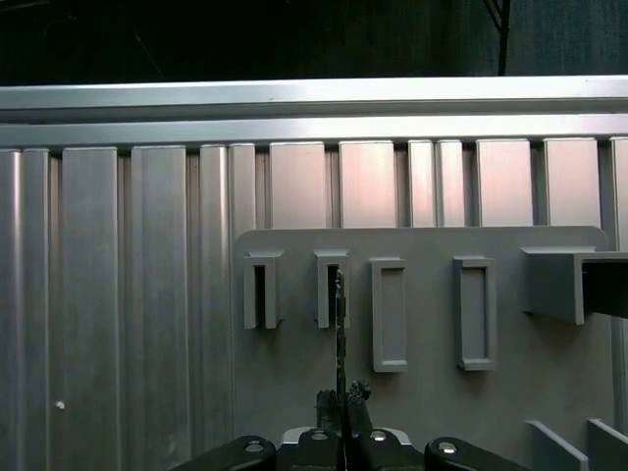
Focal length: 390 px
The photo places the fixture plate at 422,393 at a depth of 21 centimeters.
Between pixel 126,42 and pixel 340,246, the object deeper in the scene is pixel 126,42.
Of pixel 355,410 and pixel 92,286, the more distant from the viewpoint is pixel 92,286.
